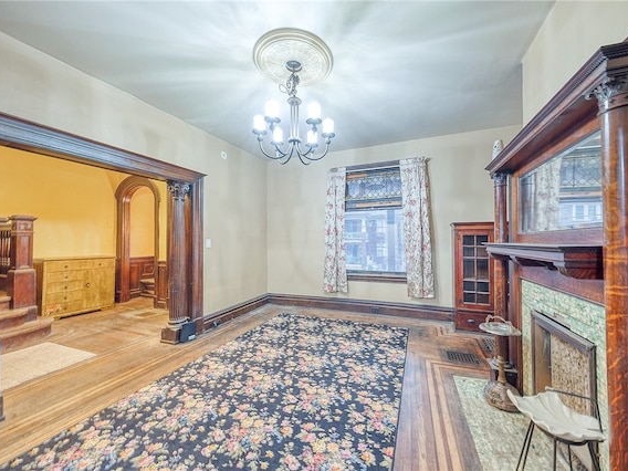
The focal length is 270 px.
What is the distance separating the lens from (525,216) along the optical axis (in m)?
2.08

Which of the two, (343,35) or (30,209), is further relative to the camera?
(30,209)

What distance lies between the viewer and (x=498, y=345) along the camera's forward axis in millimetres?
2200

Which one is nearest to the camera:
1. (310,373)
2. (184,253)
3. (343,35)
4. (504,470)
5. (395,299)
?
(504,470)

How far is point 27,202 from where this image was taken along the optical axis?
16.1ft

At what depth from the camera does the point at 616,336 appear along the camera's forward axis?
0.96 m

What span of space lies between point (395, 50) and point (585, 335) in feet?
7.57

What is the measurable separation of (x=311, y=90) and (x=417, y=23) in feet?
3.82

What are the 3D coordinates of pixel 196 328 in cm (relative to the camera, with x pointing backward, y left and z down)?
(-372, 156, 125)

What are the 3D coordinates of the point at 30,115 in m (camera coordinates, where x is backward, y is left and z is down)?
(-2.30, 2.27, -0.96)

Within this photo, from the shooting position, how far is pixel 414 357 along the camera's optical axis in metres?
2.94

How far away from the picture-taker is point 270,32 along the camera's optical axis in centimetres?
201

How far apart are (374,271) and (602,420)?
136 inches

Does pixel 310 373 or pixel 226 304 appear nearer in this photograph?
pixel 310 373

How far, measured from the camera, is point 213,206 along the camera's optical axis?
4.12 m

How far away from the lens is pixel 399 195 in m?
4.52

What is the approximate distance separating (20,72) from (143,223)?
4.81m

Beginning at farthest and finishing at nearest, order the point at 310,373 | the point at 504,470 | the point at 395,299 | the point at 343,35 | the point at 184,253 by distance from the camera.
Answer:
the point at 395,299 > the point at 184,253 > the point at 310,373 > the point at 343,35 > the point at 504,470

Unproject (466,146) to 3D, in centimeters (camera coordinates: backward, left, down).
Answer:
(-404, -230, -134)

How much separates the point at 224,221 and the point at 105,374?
2.32 metres

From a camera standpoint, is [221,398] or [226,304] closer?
[221,398]

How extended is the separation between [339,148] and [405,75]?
2.21 meters

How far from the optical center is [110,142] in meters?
2.85
